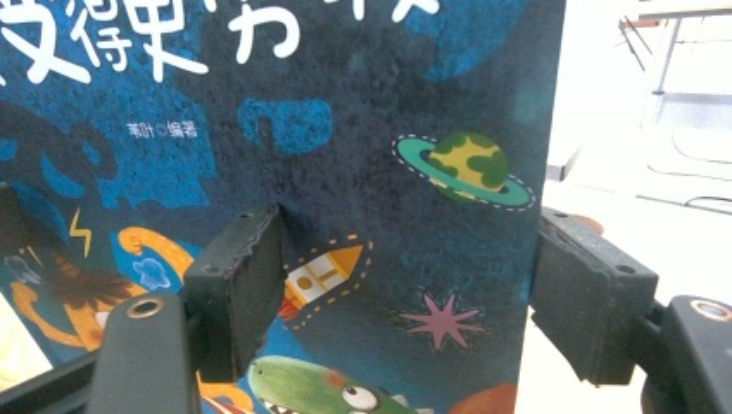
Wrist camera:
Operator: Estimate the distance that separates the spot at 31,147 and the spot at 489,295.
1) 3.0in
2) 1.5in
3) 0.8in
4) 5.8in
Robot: 4)
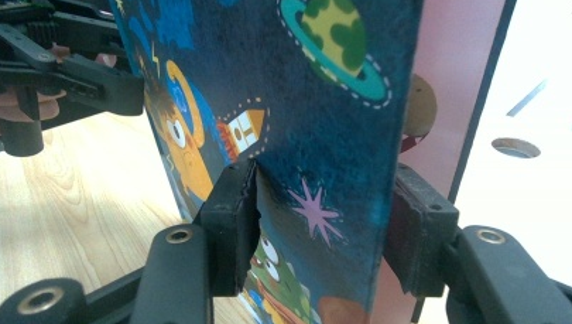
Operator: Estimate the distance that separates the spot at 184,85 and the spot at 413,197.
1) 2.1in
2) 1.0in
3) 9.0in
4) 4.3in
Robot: 4)
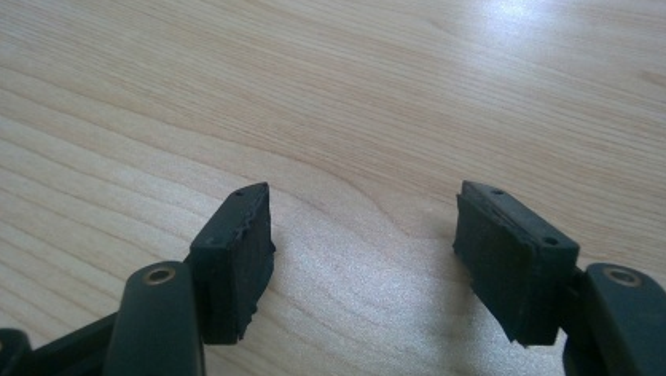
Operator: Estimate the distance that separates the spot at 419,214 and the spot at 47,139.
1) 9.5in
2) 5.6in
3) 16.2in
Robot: 2)
